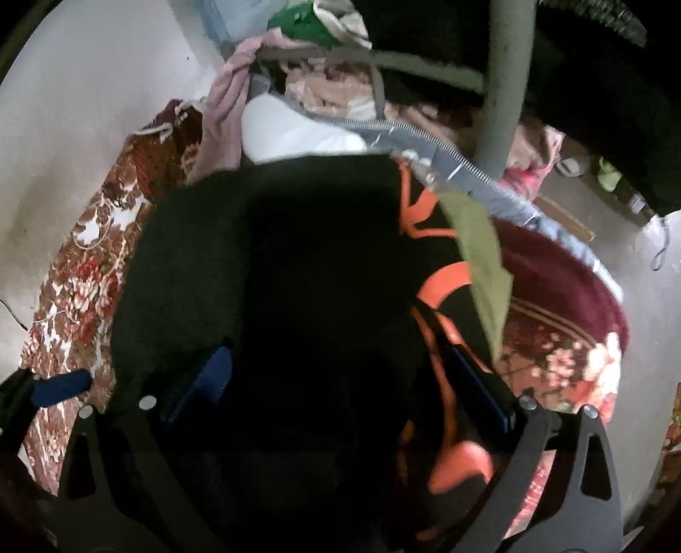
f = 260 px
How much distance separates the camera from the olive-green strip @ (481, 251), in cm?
21 cm.

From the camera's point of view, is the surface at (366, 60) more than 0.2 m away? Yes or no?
Yes.

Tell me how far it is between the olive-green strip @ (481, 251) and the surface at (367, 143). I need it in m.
0.27 m.

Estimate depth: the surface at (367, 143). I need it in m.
0.39 m.

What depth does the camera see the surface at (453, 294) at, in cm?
12 cm.

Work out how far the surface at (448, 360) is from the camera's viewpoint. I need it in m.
0.10 m.

